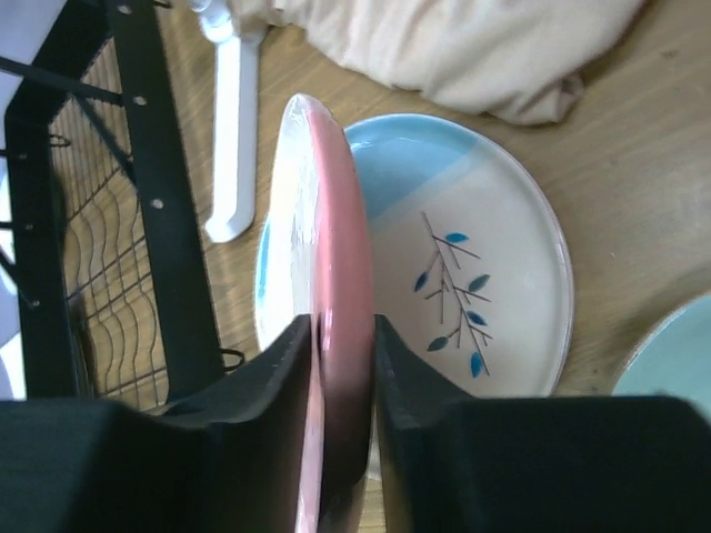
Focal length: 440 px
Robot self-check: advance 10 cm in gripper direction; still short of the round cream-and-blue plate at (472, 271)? No.
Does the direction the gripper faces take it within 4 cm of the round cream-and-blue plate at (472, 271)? No.
